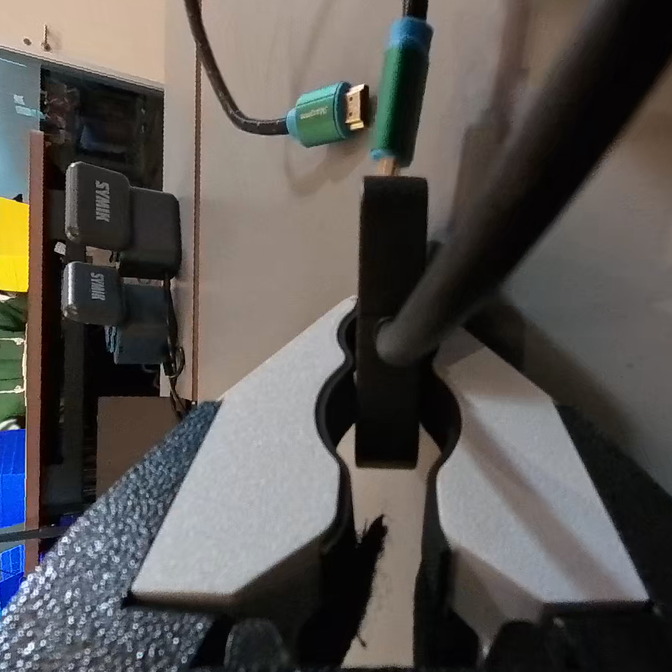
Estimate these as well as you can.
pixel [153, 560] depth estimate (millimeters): 69
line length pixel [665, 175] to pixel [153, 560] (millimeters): 104
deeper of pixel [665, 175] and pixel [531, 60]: pixel [531, 60]
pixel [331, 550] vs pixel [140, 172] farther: pixel [140, 172]
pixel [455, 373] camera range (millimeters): 101
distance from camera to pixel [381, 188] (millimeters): 98
